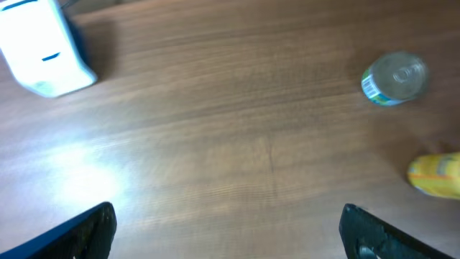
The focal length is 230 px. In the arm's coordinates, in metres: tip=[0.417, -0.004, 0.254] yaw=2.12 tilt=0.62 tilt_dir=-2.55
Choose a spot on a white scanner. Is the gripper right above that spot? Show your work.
White scanner: at (40, 39)
Where the gripper would land: (233, 185)
Offset right in the image ≈ -0.278 m
Offset up in the image ≈ 0.204 m
Image right, in the arm's axes = (cos(yaw), sin(yaw)) = (cos(2.12), sin(2.12)) = (-0.522, 0.853)
Image up, in the arm's axes = (-sin(yaw), cos(yaw)) = (-0.853, -0.522)
Move = offset right · image right + offset up · image up = -0.278 · (-0.522, 0.853) + 0.204 · (-0.853, -0.522) = (-0.029, -0.344) m
New position = tip + move = (0.417, -0.004) + (-0.029, -0.344) = (0.388, -0.348) m
Distance to move = √((-0.029)² + (-0.344)²) = 0.345 m
Lined up (within 0.02 m)? 0.345 ≥ 0.02, so no
